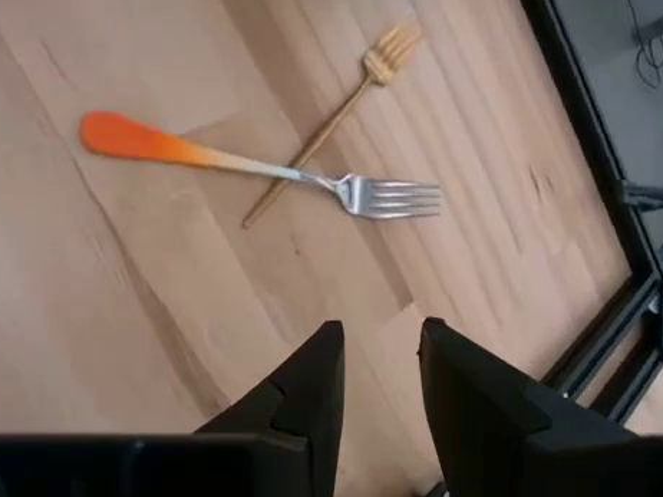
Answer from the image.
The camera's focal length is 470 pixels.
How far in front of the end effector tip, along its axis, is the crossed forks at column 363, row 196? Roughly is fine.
Only counting the approach direction, the crossed forks at column 363, row 196 is forward of the fingertip plane by 193 mm.

